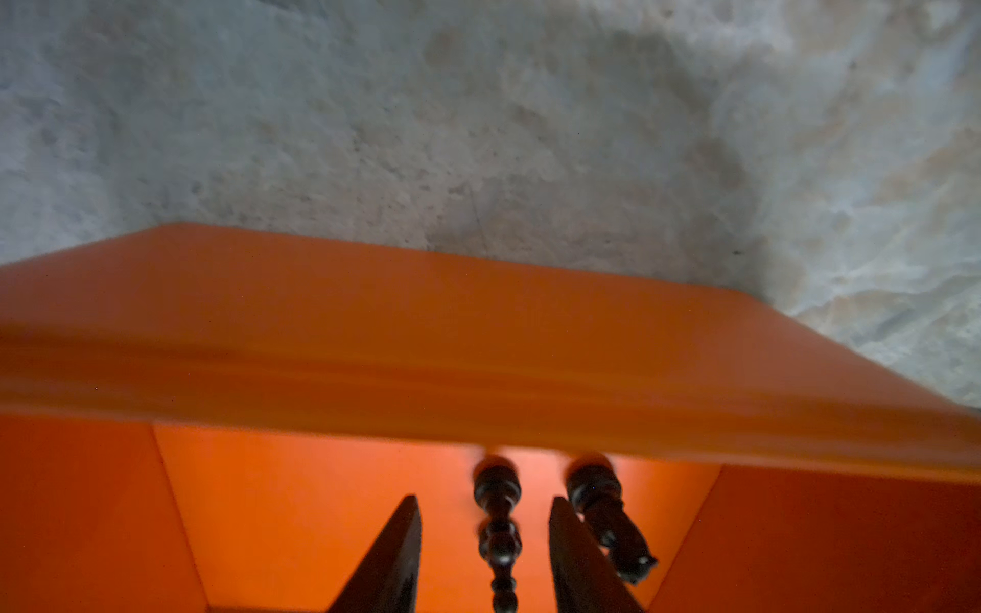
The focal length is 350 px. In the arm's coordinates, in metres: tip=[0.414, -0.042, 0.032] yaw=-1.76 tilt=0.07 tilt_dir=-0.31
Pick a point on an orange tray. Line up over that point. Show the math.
Orange tray: pixel (478, 345)
Where the gripper would land: (480, 457)
Error right in the image ≈ -0.001 m
Error up in the image ≈ 0.061 m
Image right, in the arm's axes = (cos(yaw), sin(yaw)) = (cos(-1.76), sin(-1.76)) = (-0.188, -0.982)
Image up, in the arm's axes = (-sin(yaw), cos(yaw)) = (0.982, -0.188)
Move = error right × image right + error up × image up = -0.001 × (-0.188, -0.982) + 0.061 × (0.982, -0.188) = (0.060, -0.010) m
New position = tip + move = (0.414, -0.042) + (0.060, -0.010) = (0.474, -0.052) m
Distance to move = √(0.060² + (-0.010)²) = 0.061 m
Already lined up (within 0.02 m)? 0.061 ≥ 0.02, so no
